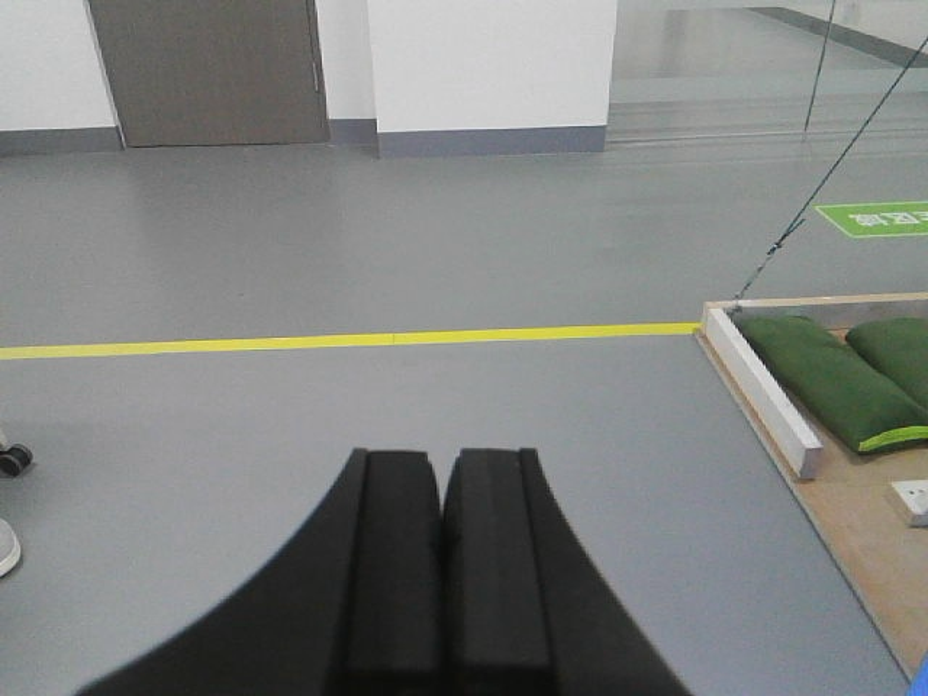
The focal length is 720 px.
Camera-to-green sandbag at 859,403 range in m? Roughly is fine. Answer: 1.39 m
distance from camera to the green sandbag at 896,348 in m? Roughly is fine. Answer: 1.55 m
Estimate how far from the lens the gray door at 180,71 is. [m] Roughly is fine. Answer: 3.13 m
